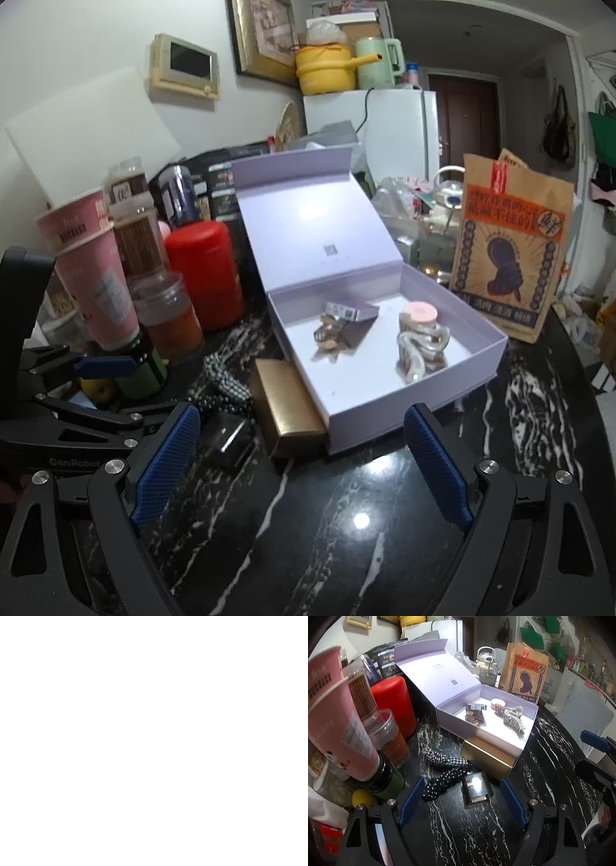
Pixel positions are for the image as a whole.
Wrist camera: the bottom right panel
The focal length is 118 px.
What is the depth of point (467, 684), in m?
0.35
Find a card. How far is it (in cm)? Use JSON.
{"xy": [475, 715], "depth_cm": 30.8}
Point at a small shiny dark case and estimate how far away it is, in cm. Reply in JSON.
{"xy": [476, 790], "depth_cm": 17.3}
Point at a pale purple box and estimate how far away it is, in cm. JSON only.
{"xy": [481, 735], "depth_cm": 24.2}
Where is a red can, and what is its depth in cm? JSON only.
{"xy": [393, 704], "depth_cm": 20.9}
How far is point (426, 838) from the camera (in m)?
0.15
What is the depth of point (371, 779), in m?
0.14
